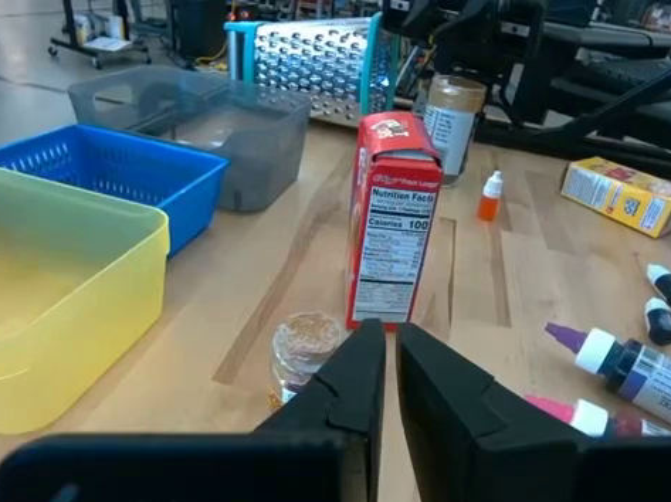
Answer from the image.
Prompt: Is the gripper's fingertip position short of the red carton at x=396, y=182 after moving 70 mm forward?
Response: yep

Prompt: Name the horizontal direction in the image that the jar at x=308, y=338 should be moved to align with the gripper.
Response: right

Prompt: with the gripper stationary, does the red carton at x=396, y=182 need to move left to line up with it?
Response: yep

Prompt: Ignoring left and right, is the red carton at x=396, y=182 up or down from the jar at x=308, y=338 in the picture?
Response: up

